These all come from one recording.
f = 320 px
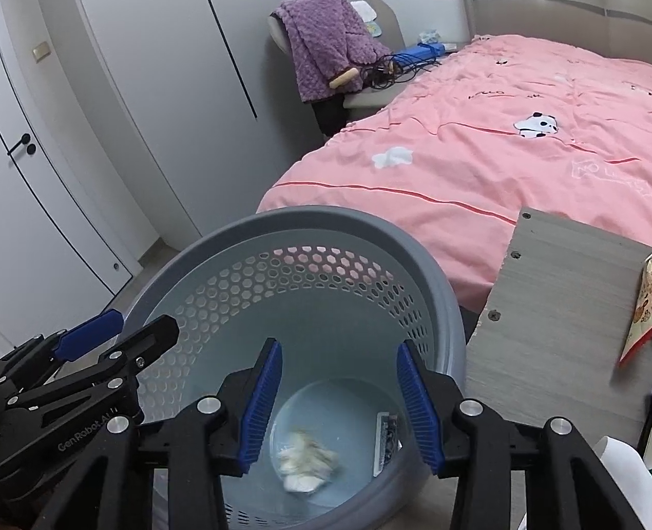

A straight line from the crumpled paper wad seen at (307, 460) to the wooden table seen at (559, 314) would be 315 millimeters long.
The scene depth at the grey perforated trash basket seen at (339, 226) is 256 millimeters.
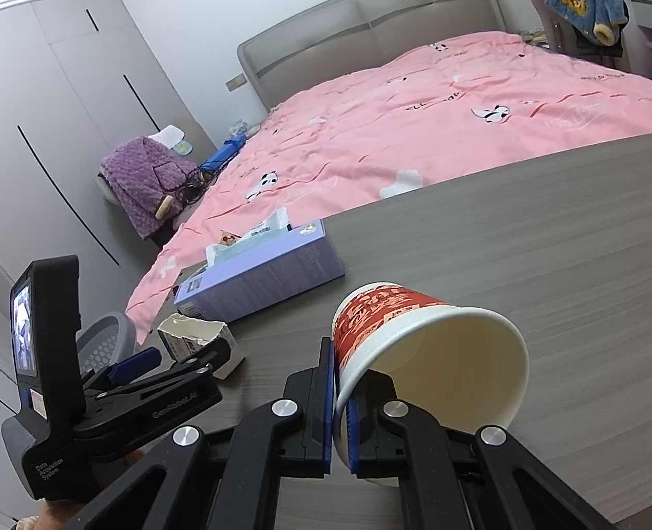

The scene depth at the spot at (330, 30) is 1711 millimeters.
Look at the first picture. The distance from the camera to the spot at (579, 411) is 115 millimeters.
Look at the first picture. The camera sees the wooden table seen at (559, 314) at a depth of 158 millimeters.
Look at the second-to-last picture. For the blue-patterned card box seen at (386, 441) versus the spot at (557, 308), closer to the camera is the spot at (557, 308).
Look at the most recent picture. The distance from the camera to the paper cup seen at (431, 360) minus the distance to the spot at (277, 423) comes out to 64 millimeters.
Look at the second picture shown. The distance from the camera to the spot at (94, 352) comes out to 435 millimeters.
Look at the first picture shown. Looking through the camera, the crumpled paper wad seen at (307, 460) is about 326 millimeters away.
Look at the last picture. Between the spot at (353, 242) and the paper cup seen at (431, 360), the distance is 172 millimeters.
